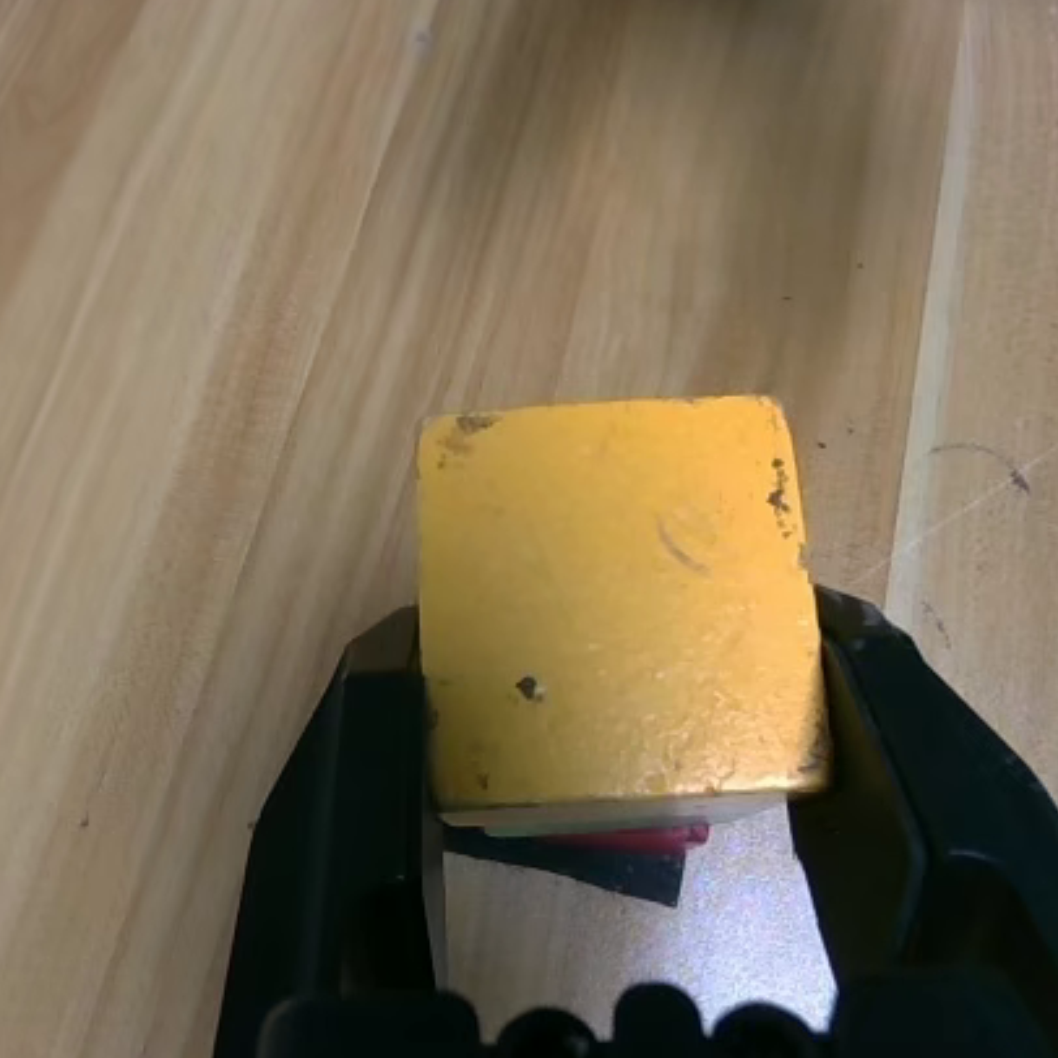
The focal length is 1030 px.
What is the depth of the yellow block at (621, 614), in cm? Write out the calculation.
True size ≈ 4.0 cm
Endpoints: (422, 629), (814, 601)
Size in pixels = √((814 - 422)² + (629 - 601)²) = 393 px
Depth = focal length × true size / size in pixels = 1030 × 4.0 / 393 = 10.5 cm
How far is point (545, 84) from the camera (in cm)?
26.5
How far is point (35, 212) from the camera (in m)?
0.259
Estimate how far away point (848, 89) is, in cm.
26.0
